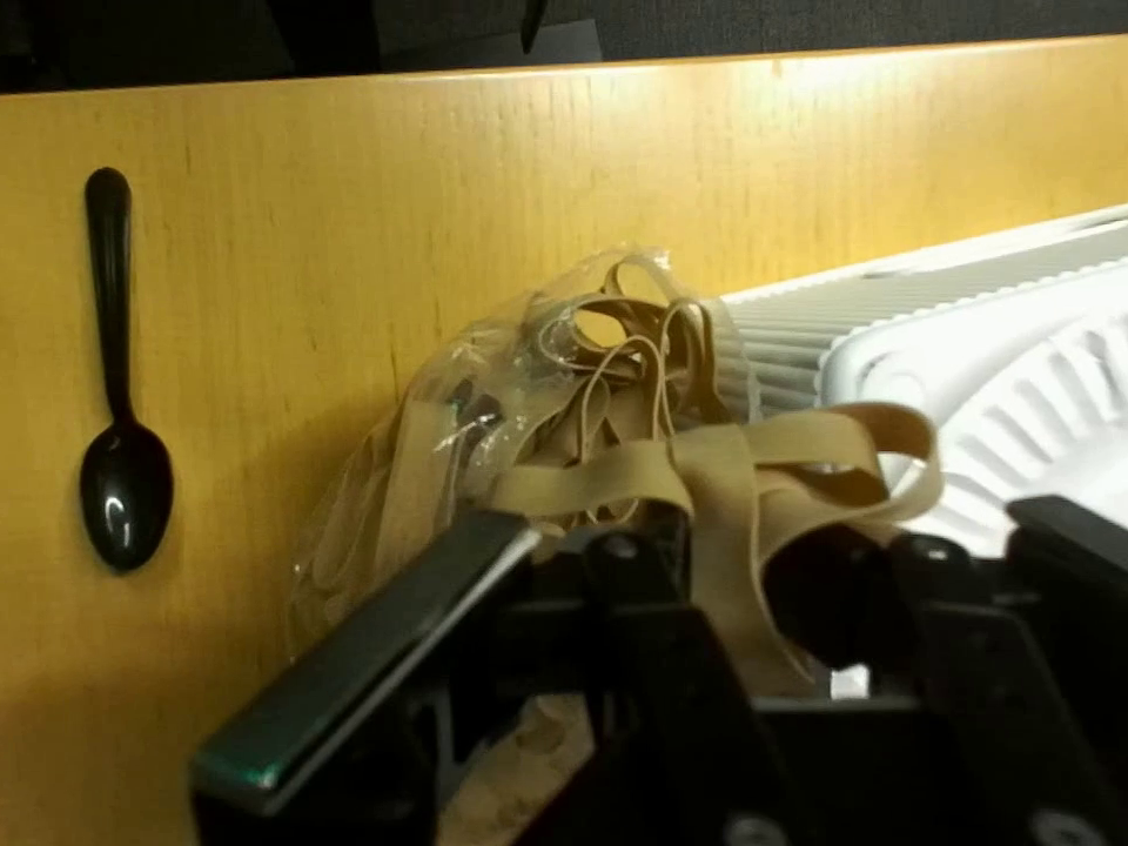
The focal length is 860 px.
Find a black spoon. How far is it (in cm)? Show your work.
Position in the image: (127, 465)
Edges: (126, 181), (126, 571)
Span in pixels = 571 - 181 = 390 px
Actual span ~ 15.8 cm
Depth = focal length * actual span / span in pixels = 860 * 15.8 / 390 = 34.8 cm
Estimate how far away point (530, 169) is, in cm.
37.4
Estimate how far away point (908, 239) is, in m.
0.40
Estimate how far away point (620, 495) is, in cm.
14.5
